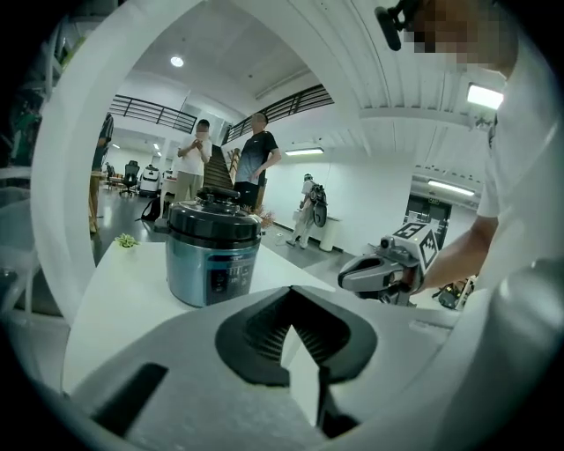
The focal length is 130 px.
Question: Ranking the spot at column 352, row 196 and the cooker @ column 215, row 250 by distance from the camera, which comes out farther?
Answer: The spot at column 352, row 196.

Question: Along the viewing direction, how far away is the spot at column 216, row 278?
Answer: 0.24 m.

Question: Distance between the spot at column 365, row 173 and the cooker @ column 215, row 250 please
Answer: 3.34 m.

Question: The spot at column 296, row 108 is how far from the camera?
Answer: 2.57 m.

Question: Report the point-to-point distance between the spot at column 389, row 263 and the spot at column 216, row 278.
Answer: 0.32 m.

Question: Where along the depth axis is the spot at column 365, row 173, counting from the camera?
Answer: 2.66 m.

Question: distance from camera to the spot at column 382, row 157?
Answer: 2.39 m.

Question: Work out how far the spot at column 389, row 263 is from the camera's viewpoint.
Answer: 0.18 m.

